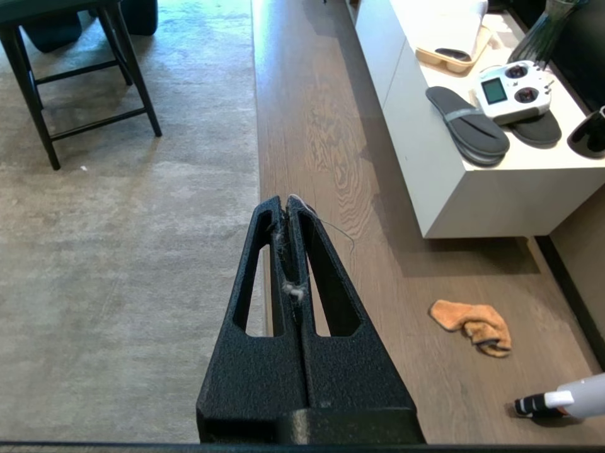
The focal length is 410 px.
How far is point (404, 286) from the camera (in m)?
1.236
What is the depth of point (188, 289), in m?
1.233
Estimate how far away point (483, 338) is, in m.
1.114
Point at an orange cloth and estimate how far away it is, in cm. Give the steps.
Pixel: (478, 318)
Edges: (466, 335), (486, 304)
Size in the image = sqrt((486 - 466)^2 + (335 - 304)^2) = 37 px
Real size ≈ 10.5 cm
Distance = focal length * real size / size in the image = 410 * 10.5 / 37 = 116.4 cm
